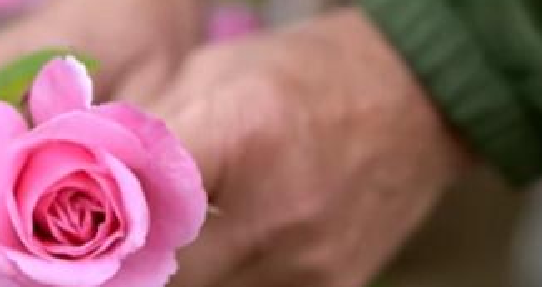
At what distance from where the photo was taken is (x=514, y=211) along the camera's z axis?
1.33 m

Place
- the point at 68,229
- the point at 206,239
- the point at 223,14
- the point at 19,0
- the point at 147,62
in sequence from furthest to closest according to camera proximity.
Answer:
the point at 19,0
the point at 223,14
the point at 147,62
the point at 206,239
the point at 68,229

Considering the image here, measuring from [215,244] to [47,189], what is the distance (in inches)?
8.6

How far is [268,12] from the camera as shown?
6.01ft

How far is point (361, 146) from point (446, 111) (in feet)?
0.17

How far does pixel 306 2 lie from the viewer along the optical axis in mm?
1750

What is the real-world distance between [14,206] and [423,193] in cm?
37

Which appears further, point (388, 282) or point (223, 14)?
point (388, 282)

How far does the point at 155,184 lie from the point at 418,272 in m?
0.98

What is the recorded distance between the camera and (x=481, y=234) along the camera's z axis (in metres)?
1.33

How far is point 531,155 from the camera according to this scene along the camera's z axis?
0.71 metres

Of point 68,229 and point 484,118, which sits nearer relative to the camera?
point 68,229

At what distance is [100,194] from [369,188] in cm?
31

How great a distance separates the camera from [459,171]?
76 cm

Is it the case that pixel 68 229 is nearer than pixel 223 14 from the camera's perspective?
Yes

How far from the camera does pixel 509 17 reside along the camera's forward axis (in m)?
0.66

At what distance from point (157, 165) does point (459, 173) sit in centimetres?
39

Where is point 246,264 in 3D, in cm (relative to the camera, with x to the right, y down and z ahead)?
(-1, 6, 66)

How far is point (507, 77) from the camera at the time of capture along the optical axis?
2.22 feet

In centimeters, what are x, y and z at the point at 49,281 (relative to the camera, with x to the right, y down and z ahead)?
(-6, 4, 39)

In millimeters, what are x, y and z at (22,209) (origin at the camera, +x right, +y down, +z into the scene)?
(-75, 20, 403)

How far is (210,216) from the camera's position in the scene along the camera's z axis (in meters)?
0.61

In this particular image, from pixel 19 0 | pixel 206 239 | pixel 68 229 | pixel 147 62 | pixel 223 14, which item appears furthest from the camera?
pixel 19 0
